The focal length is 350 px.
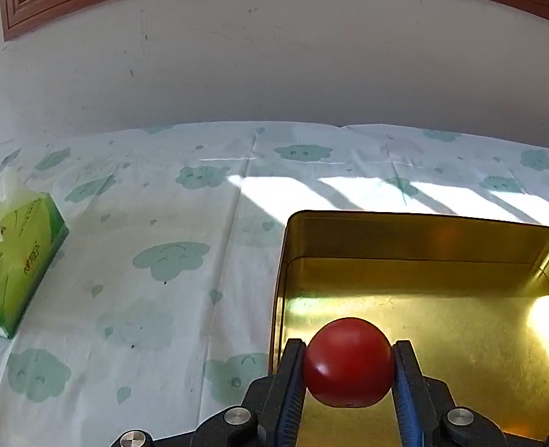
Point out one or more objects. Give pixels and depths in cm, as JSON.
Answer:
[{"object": "gold tin", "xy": [436, 322], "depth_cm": 22.6}, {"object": "tomato", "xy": [348, 362], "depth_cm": 9.6}]

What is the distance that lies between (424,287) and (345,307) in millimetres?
66

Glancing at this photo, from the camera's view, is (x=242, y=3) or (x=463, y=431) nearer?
(x=463, y=431)

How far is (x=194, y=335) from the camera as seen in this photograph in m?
0.232

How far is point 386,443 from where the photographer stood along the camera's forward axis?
0.539 feet

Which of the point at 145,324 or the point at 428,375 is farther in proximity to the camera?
the point at 145,324

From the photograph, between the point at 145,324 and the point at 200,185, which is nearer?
the point at 145,324

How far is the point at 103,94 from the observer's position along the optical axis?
0.609m

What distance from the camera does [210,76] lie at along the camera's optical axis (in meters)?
0.577

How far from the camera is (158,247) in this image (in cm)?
30.5

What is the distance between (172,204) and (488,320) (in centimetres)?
31.2

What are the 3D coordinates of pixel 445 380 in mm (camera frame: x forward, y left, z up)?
(190, -108, -101)

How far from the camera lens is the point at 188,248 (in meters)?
0.302

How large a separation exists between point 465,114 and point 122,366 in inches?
25.09

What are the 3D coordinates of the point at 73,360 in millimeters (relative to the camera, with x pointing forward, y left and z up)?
(218, 157, -95)

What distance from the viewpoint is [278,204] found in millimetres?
341

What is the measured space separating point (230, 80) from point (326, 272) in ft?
1.446

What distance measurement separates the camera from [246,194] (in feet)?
1.171
